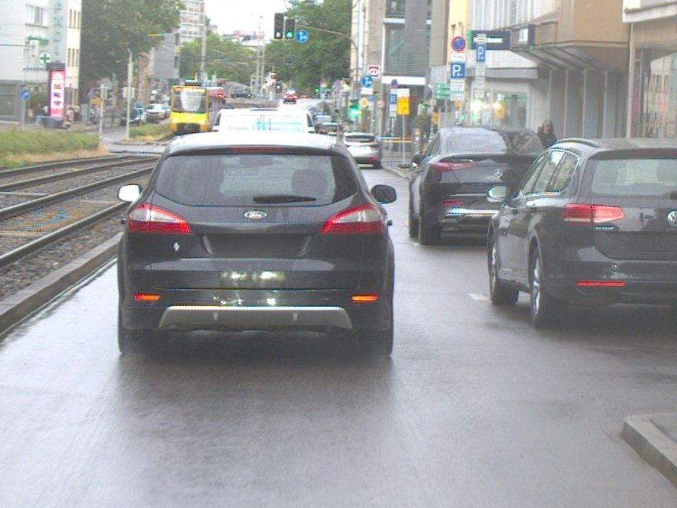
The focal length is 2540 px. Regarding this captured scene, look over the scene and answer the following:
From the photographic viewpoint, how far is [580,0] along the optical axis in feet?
187

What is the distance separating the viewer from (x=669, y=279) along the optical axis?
61.5 ft

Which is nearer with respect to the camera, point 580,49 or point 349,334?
point 349,334

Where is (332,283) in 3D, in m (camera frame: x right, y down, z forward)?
(-0.04, 0.18, 15.51)

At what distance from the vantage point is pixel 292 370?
51.1 ft

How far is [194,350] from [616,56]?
115 ft

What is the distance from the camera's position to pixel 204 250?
15463 mm

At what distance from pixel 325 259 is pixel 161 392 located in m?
1.28

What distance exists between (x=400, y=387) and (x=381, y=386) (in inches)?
10.3

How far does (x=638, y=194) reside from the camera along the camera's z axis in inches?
742

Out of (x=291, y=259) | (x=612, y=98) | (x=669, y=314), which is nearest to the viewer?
(x=291, y=259)

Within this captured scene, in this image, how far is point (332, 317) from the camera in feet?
51.0

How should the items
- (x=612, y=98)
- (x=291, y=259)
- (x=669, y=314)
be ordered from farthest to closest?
(x=612, y=98)
(x=669, y=314)
(x=291, y=259)

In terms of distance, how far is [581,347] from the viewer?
18.8 metres

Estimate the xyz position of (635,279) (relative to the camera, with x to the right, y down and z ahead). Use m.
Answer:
(2.17, 0.18, 18.79)

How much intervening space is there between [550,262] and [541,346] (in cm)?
156

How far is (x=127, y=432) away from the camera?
12.6 m

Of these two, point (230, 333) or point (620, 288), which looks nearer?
point (230, 333)

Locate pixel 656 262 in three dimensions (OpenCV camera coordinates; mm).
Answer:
(2328, 61, 18771)

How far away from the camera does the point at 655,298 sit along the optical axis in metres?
19.1

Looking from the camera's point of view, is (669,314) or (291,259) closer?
(291,259)

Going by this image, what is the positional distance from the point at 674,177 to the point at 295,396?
5.54 metres

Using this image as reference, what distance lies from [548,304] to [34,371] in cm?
508
